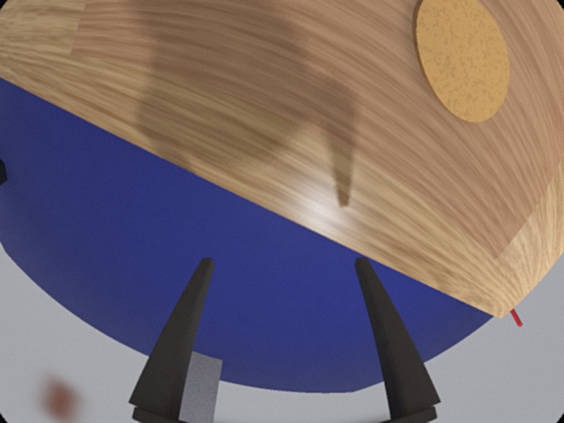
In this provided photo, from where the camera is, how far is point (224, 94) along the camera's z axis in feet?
0.342

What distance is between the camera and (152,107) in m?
0.105

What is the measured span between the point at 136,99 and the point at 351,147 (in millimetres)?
138

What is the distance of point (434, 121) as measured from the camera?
10.5 cm

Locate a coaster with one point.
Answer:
(456,63)

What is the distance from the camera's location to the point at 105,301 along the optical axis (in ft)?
5.645

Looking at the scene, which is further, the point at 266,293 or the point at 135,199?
the point at 266,293

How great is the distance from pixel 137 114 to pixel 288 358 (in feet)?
8.838

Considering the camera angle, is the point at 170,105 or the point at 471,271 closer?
the point at 170,105

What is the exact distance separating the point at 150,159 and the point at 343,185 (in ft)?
3.374

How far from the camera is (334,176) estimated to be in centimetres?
13.0

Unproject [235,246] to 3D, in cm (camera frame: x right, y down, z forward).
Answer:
(-25.4, 19.1, 115.3)

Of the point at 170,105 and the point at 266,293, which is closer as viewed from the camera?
the point at 170,105

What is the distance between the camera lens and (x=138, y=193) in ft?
3.211

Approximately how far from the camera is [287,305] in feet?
4.785

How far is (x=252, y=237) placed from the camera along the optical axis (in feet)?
3.661

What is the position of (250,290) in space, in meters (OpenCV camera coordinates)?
(-0.209, 0.528, 1.367)

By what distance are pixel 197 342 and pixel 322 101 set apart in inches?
102.35
